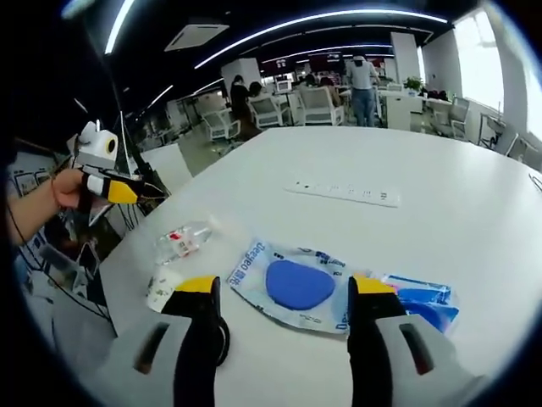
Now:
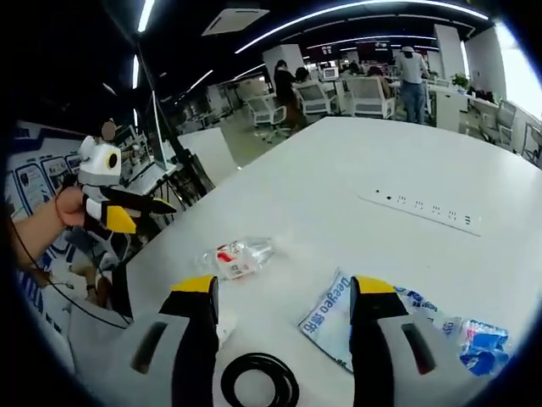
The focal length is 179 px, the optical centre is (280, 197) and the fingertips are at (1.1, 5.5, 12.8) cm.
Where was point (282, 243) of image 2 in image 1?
[220, 226]
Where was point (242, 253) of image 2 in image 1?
[187, 233]
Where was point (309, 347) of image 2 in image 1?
[235, 297]
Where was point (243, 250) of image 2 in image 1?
[188, 231]
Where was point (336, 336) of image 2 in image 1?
[256, 287]
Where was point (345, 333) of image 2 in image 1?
[262, 285]
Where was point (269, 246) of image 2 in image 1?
[208, 227]
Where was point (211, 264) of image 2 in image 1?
[165, 245]
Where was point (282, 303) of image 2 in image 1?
[216, 268]
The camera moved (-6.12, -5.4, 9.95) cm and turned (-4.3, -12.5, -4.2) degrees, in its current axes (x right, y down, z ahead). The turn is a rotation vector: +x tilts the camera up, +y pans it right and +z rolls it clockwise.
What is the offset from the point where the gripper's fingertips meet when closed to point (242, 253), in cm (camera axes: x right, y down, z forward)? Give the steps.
In image 1: (187, 233)
Lens distortion: significant, but it mostly cancels in the depth
Without the rotation = (187, 233) rotated by (4.3, 12.5, 4.2) degrees = (231, 212)
Disparity in y = 212 − 253 = -41 px
Pixels from centre = 212 − 197 = 15 px
Depth = (focal length × move down − pixels from centre × move ahead) ÷ disparity = (179 × (-5.4) − 15 × 9.95) ÷ (-41) = (-966.6 − 149.25) ÷ (-41) = -1115.85 ÷ (-41) = 27.2 cm
Right of the camera ≈ -6.1 cm
Down from the camera ≈ 9.1 cm
From the fingertips = (right, down, depth) − fingertips = (-6.1, 9.1, 27.2) − (1.1, 5.5, 12.8) = (-7.2, 3.6, 14.4) cm
Between the fingers? no
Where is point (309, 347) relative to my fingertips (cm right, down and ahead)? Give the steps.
In image 1: (235, 297)
Lens distortion: too large to triangulate
Depth by eye ≈ 16.8 cm
Right of the camera ≈ 3.7 cm
Down from the camera ≈ 19.3 cm
From the fingertips = (right, down, depth) − fingertips = (3.7, 19.3, 16.8) − (1.1, 5.5, 12.8) = (2.6, 13.8, 4.0) cm
Between the fingers? no
